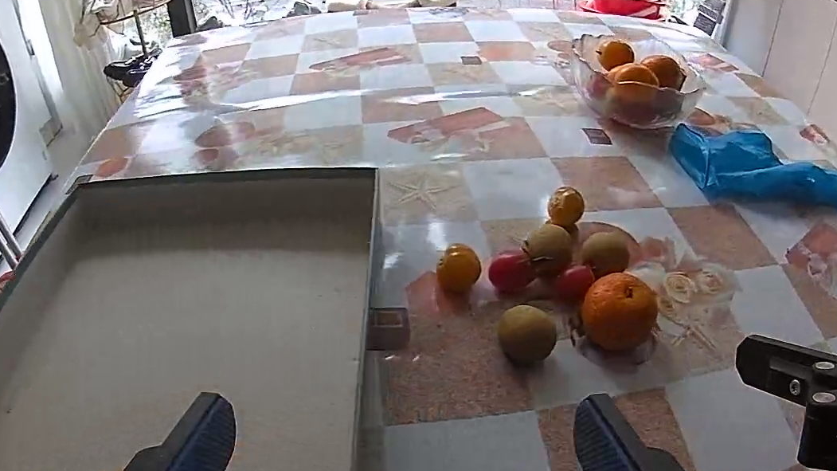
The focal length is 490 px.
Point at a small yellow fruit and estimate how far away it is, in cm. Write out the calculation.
Position in the image: (528, 333)
Edge pixels: (498, 334), (557, 334)
Apparent span = 557 - 498 = 59 px
Real span ≈ 2.7 cm
Distance from the camera = focal length × real span / apparent span = 490 × 2.7 / 59 = 22.4 cm
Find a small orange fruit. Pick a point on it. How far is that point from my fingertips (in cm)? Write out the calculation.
Where the fingertips would meet: pixel (402, 394), depth ≈ 13.1 cm
Small orange fruit: pixel (458, 272), depth ≈ 24.1 cm
Ahead = object depth - fingertip depth = 24.1 - 13.1 = 11.0 cm
Right of the fingertips ≈ 2.7 cm
Down from the fingertips ≈ -3.2 cm
Total distance = √(ahead² + right² + down²) = √(11.0² + 2.7² + (-3.2)²) = 11.8 cm
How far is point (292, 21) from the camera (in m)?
0.590
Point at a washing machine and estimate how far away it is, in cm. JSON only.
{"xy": [10, 124], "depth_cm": 108.0}
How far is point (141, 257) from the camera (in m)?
0.271
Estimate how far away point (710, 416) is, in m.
0.191
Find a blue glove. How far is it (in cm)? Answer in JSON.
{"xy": [732, 164], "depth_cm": 31.2}
